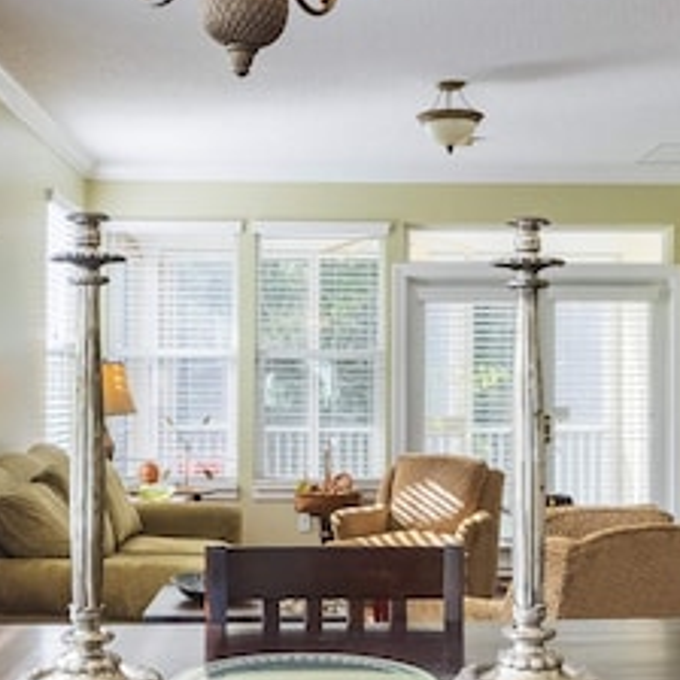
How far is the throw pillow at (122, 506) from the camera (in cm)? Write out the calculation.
Endpoints: (108, 462), (129, 541)
Actual size: about 39.3 cm
Apparent size = sqrt((129 - 108)^2 + (541 - 462)^2) = 82 px
Focal length: about 1140 px
Depth = focal length * actual size / apparent size = 1140 * 39.3 / 82 = 546.4 cm
